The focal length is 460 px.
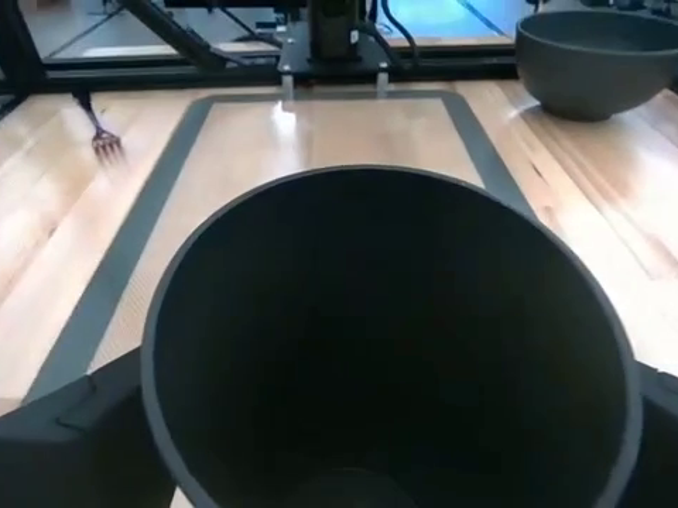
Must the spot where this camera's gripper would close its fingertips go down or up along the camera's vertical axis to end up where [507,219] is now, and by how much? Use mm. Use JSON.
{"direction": "up", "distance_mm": 26}

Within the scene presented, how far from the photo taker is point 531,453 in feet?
0.309

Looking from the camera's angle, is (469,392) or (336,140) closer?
(469,392)

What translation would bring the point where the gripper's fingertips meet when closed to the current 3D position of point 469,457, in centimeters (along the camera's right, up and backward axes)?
(2.9, -3.4, -1.1)

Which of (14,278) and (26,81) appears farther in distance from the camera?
(26,81)

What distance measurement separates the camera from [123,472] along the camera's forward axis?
0.067 meters

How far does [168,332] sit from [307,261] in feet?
0.133

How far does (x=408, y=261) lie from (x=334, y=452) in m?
0.078

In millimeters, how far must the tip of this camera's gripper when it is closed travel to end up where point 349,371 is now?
27

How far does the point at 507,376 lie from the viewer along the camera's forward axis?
0.334 feet

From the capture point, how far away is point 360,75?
1.689ft

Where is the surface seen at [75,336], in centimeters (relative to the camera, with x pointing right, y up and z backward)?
(-14.5, -4.5, -24.4)

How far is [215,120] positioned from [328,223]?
39.4 cm

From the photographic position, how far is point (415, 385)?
0.128 m

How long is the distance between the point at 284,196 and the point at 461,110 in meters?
0.417

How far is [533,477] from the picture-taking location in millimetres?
92

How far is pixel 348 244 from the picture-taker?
10.8 centimetres

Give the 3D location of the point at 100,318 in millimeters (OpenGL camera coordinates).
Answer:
(-136, -37, -254)

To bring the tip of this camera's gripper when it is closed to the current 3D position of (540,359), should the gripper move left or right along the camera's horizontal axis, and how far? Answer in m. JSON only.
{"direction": "right", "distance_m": 0.035}

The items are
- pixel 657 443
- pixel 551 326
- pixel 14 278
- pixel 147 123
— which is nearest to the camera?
pixel 657 443

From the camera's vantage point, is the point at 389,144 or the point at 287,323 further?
the point at 389,144

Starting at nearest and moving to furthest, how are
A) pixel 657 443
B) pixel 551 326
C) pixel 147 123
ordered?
1. pixel 657 443
2. pixel 551 326
3. pixel 147 123

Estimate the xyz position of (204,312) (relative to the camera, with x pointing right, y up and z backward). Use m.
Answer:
(-0.026, -0.011, -0.088)

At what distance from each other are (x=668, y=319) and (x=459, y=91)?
0.337 metres

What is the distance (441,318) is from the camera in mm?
112

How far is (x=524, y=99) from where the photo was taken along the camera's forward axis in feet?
1.616

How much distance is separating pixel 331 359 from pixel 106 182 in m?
0.316
